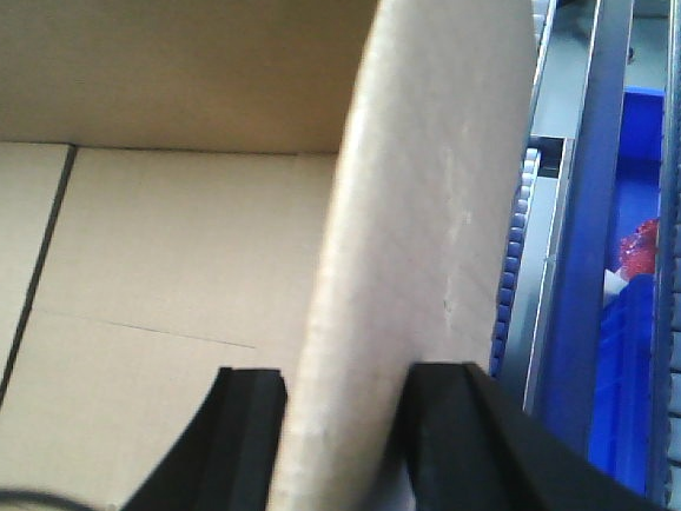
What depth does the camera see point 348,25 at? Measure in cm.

21.2

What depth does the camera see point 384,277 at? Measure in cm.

9.6

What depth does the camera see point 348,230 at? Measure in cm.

8.9

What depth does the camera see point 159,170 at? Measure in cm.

39.6

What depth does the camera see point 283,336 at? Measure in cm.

33.9

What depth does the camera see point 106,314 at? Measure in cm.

37.8

